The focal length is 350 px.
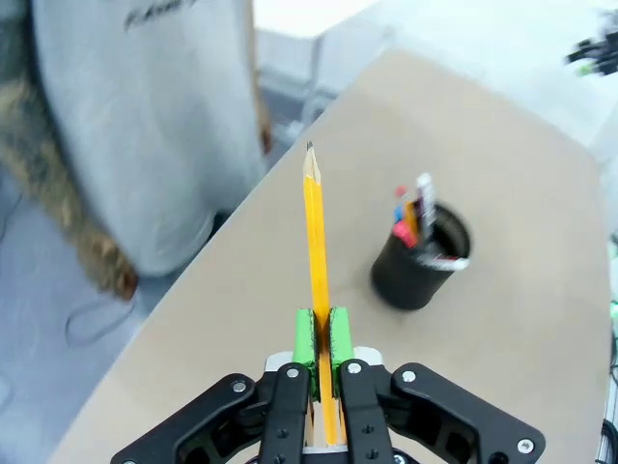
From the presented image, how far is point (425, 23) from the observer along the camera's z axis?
1411 millimetres

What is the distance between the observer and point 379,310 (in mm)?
379

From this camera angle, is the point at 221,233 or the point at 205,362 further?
the point at 221,233

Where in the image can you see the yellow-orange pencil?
(316, 246)

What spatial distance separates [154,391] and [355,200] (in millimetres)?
337

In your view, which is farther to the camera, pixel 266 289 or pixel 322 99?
pixel 322 99

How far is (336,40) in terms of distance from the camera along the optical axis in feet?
5.72

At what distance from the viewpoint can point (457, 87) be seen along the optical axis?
674mm

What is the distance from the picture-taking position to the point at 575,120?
129.0 cm

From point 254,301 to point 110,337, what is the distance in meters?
1.09

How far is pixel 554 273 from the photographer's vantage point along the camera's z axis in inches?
17.04

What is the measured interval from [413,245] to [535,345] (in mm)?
238

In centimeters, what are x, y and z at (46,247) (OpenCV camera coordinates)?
(-121.7, 5.2, 130.7)

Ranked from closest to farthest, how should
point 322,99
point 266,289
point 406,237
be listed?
point 406,237, point 266,289, point 322,99

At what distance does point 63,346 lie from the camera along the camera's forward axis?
3.582 feet

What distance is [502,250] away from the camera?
0.44m

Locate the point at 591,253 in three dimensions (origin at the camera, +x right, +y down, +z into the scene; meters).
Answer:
(0.490, 0.030, 0.464)

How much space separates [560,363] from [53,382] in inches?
59.76
